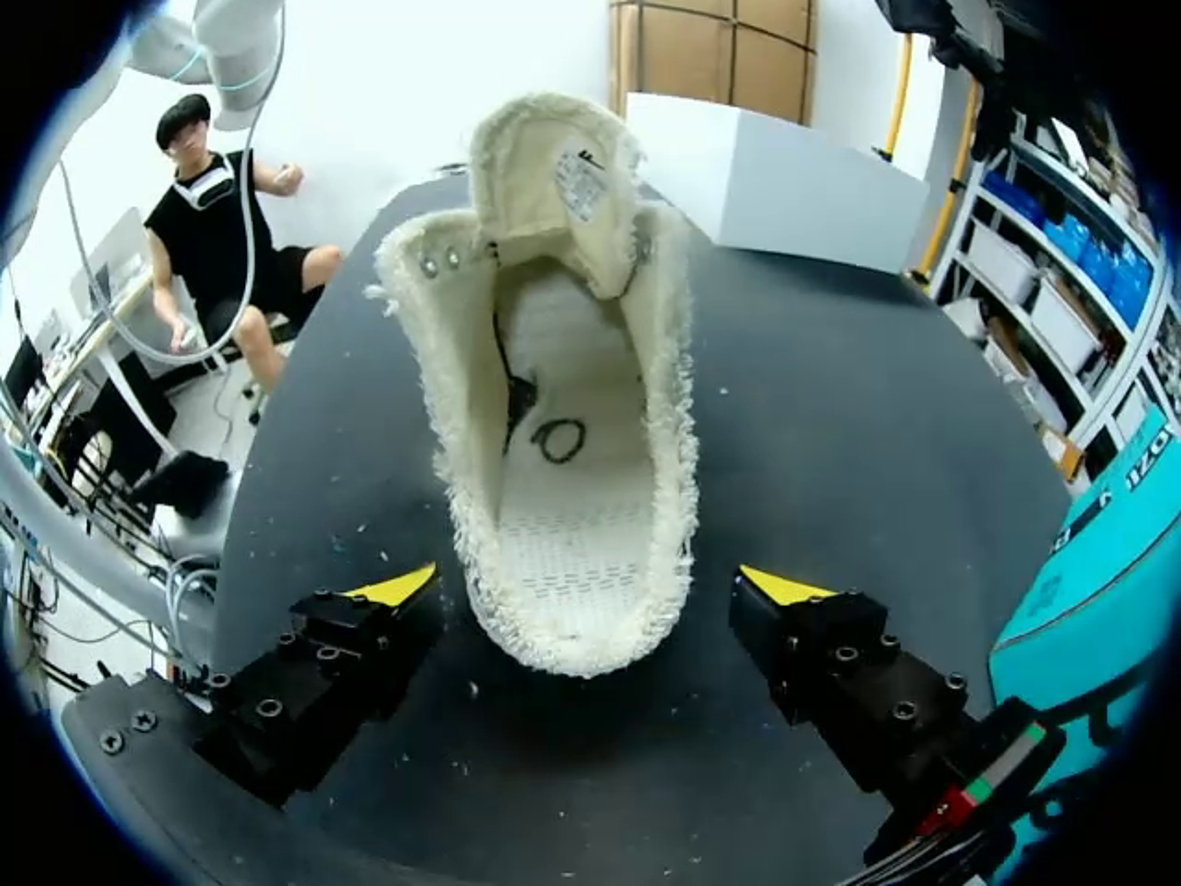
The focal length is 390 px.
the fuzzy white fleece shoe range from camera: 22.9 centimeters.
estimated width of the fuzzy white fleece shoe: 7.6 centimeters.
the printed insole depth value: 14.8 centimeters.
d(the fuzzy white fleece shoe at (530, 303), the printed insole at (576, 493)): 13.6 centimeters.
